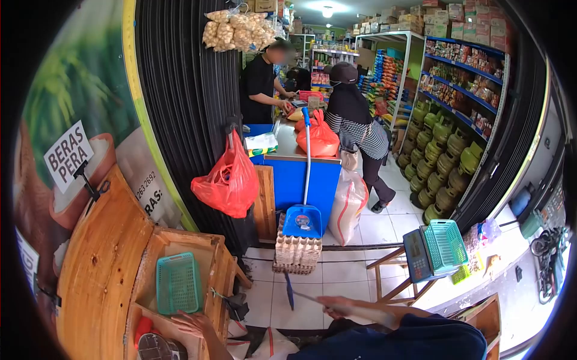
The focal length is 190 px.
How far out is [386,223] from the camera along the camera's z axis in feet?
5.67

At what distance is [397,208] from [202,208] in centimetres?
193.3

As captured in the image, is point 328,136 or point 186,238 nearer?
point 186,238

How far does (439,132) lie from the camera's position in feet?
4.70

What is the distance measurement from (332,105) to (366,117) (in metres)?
0.26

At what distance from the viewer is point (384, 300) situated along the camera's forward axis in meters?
1.01

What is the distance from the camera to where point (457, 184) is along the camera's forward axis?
4.006ft

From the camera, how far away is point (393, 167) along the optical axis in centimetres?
245.7

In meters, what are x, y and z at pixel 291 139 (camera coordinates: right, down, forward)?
(-0.030, -0.322, 1.230)

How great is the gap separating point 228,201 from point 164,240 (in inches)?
17.93

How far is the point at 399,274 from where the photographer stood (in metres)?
1.29

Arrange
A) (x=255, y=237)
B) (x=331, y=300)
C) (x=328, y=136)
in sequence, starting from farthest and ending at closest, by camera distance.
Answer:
(x=255, y=237) > (x=328, y=136) > (x=331, y=300)

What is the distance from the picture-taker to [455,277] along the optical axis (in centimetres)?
107.9

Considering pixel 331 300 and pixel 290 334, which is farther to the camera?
pixel 290 334

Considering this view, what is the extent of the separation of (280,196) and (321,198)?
0.29m

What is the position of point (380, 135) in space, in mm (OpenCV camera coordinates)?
(671, -410, 1321)

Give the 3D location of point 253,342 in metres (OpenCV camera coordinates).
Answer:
(-0.322, 1.201, 1.017)

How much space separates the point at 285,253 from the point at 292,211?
29.6 cm

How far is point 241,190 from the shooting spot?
86.8 cm

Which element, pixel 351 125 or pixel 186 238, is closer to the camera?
pixel 186 238

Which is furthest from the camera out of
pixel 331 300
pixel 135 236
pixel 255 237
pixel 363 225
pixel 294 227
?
pixel 363 225

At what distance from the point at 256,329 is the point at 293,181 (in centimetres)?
114.2

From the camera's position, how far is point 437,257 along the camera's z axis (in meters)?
0.69
